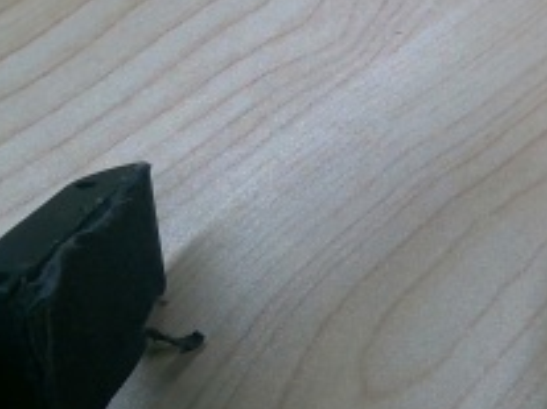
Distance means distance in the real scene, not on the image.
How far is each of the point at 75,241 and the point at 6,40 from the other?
0.079 m

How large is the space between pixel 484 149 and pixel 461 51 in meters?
0.024

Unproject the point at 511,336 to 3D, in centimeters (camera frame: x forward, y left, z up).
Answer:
(9.2, -4.0, -2.2)

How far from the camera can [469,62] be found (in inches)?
4.56

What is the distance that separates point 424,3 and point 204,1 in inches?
1.91

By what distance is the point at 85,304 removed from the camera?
0.072 m

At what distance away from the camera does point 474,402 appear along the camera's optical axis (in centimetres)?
8.8

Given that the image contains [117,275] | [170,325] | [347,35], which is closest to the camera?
[117,275]

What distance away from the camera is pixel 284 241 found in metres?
0.104

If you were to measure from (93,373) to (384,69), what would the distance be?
0.079 meters

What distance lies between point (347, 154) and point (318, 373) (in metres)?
0.041

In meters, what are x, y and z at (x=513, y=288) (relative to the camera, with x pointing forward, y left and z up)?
(0.095, -0.042, -0.015)

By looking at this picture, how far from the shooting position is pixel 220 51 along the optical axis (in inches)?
4.88

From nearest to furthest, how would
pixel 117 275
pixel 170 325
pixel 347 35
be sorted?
1. pixel 117 275
2. pixel 170 325
3. pixel 347 35

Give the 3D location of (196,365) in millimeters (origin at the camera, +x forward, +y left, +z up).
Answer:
(97, 12, -27)

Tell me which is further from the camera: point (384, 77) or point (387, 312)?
point (384, 77)

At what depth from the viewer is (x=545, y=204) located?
0.101 meters

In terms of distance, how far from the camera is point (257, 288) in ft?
0.332

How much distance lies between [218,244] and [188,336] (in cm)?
1.7

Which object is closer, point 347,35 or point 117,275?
point 117,275

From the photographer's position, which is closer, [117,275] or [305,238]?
[117,275]

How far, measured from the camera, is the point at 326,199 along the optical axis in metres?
0.107

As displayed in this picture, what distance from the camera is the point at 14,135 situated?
0.121 meters
